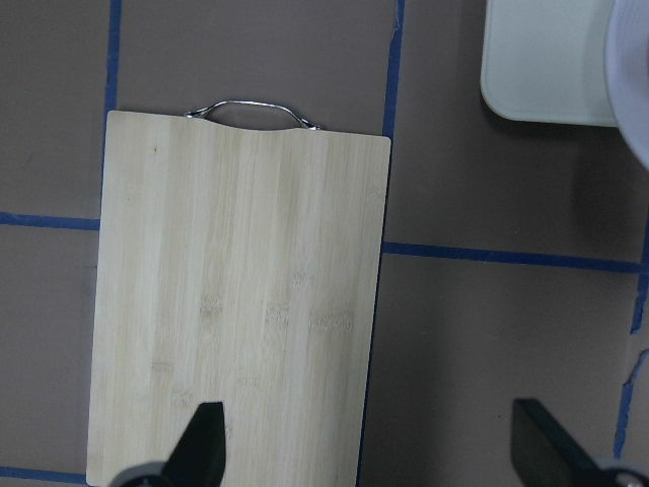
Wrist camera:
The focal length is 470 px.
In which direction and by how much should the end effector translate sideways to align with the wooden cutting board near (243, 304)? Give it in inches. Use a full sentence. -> The left-right offset of the wooden cutting board near (243, 304) with respect to the end effector is 3.3 inches to the left.
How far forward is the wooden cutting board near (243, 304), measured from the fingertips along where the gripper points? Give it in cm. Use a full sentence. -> In the gripper's forward direction, the gap from the tips to the wooden cutting board near (243, 304) measures 24.5 centimetres.
